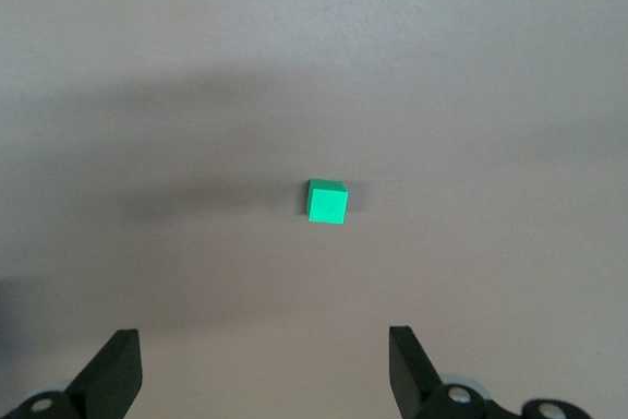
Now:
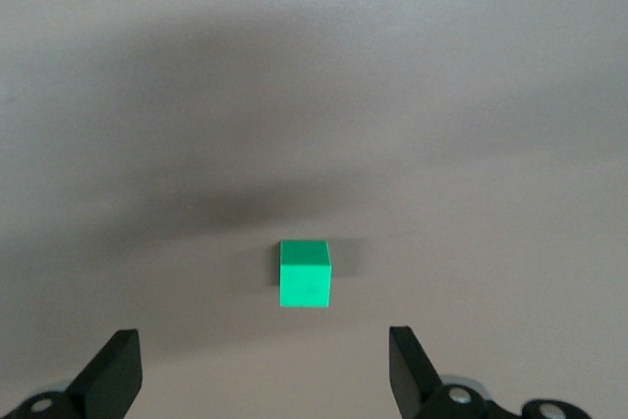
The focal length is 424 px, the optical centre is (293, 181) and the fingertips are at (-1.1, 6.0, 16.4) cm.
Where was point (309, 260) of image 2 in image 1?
[331, 188]
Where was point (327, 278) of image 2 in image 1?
[344, 201]
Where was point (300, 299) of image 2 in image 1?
[323, 216]
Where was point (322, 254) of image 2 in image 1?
[340, 187]
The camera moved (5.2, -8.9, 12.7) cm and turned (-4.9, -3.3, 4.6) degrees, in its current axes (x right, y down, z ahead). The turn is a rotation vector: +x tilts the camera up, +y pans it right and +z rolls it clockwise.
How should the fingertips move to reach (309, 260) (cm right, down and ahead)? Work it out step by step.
Match in image 1: (331, 188)
Lens distortion: small
With the camera's turn undone = (331, 188) rotated by (4.9, 3.3, -4.6) degrees = (355, 148)
Shift in y = 148 - 260 = -112 px
Pixels from centre = 148 - 181 = -33 px
Depth = (focal length × move down - pixels from centre × move ahead) / shift = (424 × (-8.9) - (-33) × 12.7) / (-112) = (-3773.6 - (-419.1)) / (-112) = -3354.5 / (-112) = 30.0 cm
Right of the camera = (x - centre x) × depth / focal length = (309 - 293) × 30.0 / 424 = 1.1 cm
Down from the camera = (y - centre y) × depth / focal length = (260 - 181) × 30.0 / 424 = 5.6 cm
Offset = (right, down, depth) - fingertips = (1.1, 5.6, 30.0) - (-1.1, 6.0, 16.4) = (2.2, -0.4, 13.6) cm
Between the fingers? no
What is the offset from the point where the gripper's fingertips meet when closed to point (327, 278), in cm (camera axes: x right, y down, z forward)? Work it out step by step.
Match in image 1: (344, 201)
Lens distortion: small
With the camera's turn undone = (344, 201) rotated by (4.9, 3.3, -4.6) degrees = (369, 160)
Shift in y = 160 - 278 = -118 px
Pixels from centre = 160 - 181 = -21 px
Depth = (focal length × move down - pixels from centre × move ahead) / shift = (424 × (-8.9) - (-21) × 12.7) / (-118) = (-3773.6 - (-266.7)) / (-118) = -3506.9 / (-118) = 29.7 cm
Right of the camera = (x - centre x) × depth / focal length = (327 - 293) × 29.7 / 424 = 2.4 cm
Down from the camera = (y - centre y) × depth / focal length = (278 - 181) × 29.7 / 424 = 6.8 cm
Offset = (right, down, depth) - fingertips = (2.4, 6.8, 29.7) - (-1.1, 6.0, 16.4) = (3.5, 0.8, 13.3) cm
Between the fingers? no
